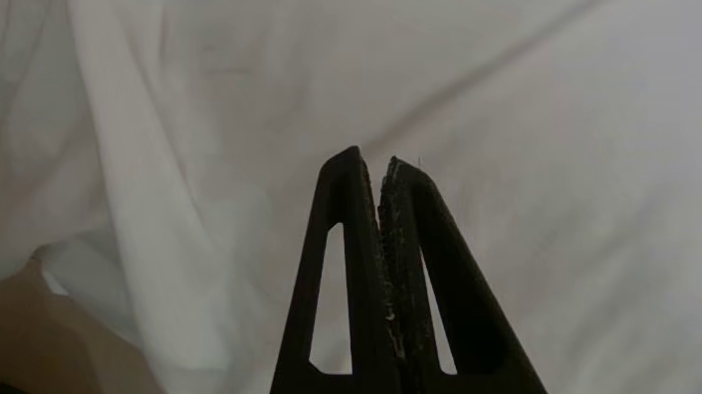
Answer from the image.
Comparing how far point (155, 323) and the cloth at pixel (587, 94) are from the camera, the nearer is the cloth at pixel (587, 94).
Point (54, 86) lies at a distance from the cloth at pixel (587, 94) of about 25.9 centimetres.
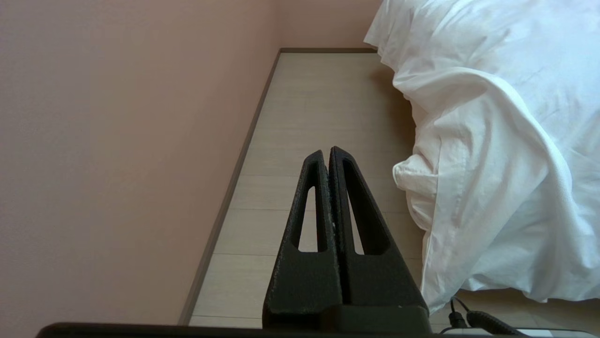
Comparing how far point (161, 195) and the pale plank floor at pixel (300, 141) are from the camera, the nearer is point (161, 195).
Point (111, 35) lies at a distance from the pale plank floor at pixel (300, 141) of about 102.9 centimetres.
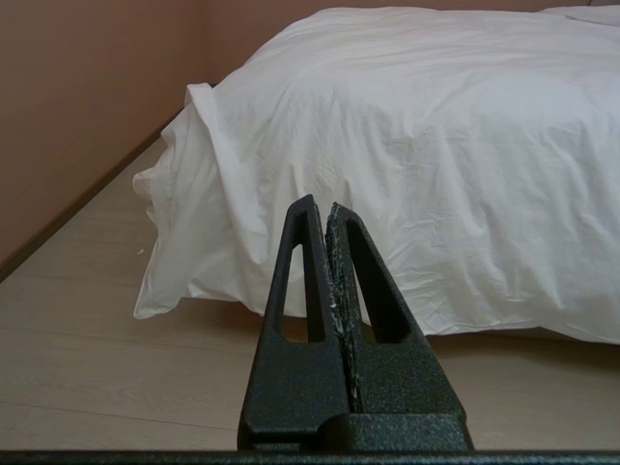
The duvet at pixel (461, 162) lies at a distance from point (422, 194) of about 8.4 centimetres.
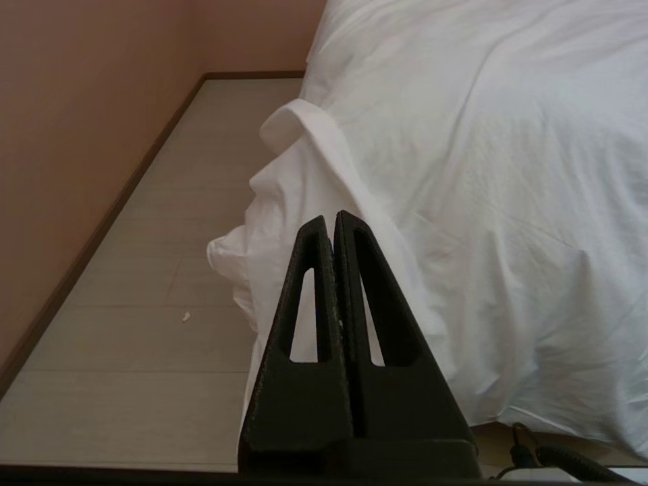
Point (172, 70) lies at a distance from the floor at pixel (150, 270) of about 123.3 centimetres.
